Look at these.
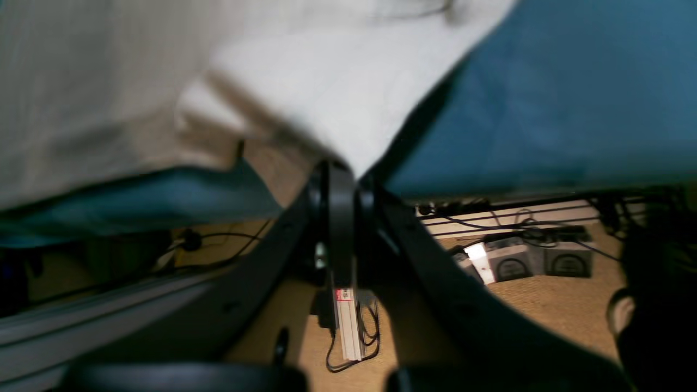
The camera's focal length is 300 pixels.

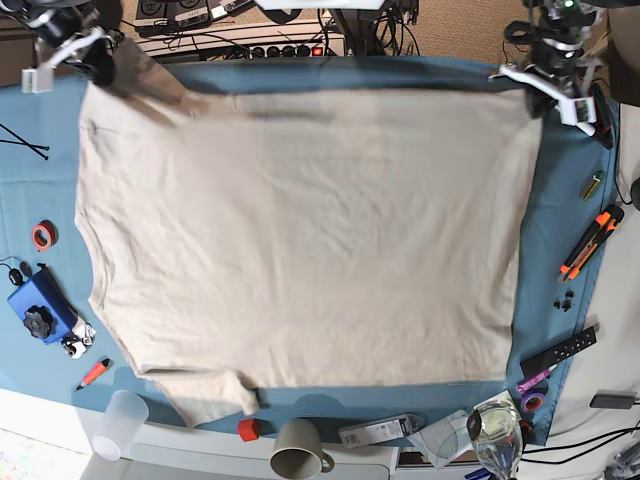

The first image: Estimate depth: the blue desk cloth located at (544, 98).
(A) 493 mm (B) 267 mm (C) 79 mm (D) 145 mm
D
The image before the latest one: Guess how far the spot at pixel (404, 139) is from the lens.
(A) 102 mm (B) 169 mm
B
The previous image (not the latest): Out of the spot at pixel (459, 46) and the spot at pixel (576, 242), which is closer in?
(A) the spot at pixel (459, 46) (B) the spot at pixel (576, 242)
A
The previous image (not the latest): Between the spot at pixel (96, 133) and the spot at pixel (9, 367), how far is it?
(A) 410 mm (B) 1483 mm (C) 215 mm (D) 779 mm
C
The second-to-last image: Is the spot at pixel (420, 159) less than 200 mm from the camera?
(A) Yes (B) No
A
